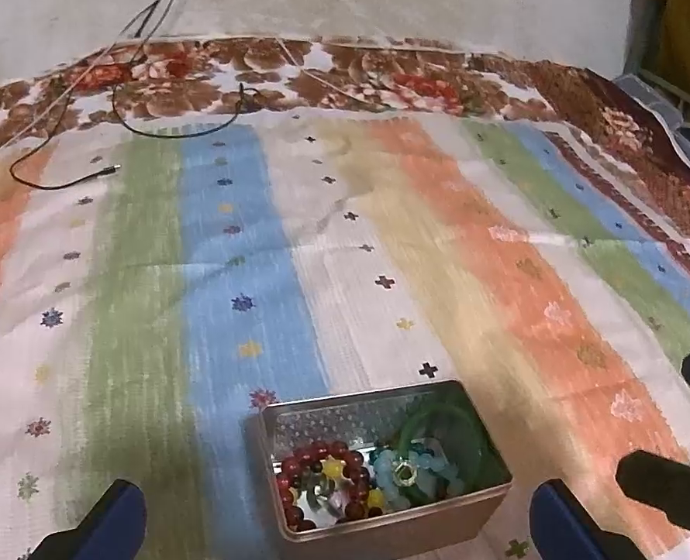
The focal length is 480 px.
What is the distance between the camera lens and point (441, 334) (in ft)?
1.43

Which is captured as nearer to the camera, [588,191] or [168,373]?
[168,373]

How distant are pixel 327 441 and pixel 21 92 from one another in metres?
0.98

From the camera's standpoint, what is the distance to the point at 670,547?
0.27 m

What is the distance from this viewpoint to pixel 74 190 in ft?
1.88

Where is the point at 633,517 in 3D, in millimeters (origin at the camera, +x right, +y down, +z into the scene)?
(235, 180, 295)

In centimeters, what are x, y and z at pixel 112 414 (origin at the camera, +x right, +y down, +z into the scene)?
(-18.0, 9.9, 32.5)

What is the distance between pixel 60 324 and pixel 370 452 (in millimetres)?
303

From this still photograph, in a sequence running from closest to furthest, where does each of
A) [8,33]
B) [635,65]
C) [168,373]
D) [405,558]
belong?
[405,558] → [168,373] → [8,33] → [635,65]

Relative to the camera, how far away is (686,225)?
2.508ft

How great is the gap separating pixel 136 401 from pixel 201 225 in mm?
250

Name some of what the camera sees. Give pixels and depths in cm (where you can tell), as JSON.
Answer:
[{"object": "red bead bracelet", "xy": [315, 459]}, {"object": "striped cloth", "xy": [143, 276], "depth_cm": 45.4}, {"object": "metal tin", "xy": [410, 527], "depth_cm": 24.1}, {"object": "green bangle", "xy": [442, 431]}, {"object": "black cable", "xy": [61, 187]}]

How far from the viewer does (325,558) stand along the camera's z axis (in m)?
0.24

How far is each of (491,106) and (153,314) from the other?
84.7 cm

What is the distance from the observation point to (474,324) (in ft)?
1.49

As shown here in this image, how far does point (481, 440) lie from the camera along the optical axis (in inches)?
11.30

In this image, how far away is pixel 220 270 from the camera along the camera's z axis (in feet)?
1.56

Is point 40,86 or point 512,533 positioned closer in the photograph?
point 512,533
